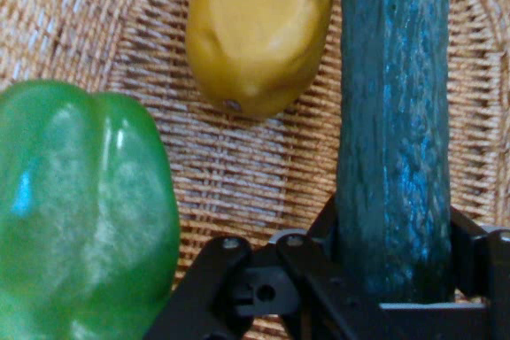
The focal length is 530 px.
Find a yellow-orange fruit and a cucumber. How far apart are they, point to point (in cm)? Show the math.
Yellow-orange fruit: at (258, 12), depth ~ 18.4 cm
Cucumber: at (394, 102), depth ~ 14.9 cm
Gap across the image ~ 5.1 cm
Depth gap = 18.4 - 14.9 = 3.5 cm
Total distance = sqrt(gap across the image**2 + depth gap**2) = sqrt(5.1**2 + 3.5**2) = 6.2 cm
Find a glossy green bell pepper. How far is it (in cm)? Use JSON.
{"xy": [81, 207], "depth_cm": 15.6}
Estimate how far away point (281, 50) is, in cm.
18.4
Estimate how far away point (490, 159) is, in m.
0.234
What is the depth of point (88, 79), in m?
0.231
